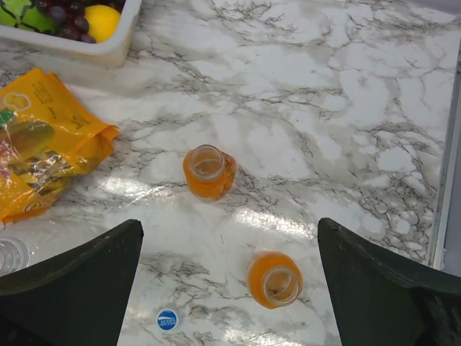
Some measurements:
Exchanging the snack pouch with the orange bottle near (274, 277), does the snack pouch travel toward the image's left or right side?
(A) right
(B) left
(A) right
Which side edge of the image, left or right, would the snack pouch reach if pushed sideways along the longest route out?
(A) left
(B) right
(B) right
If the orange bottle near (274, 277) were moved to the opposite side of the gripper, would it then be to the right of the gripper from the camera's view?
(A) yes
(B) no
(B) no
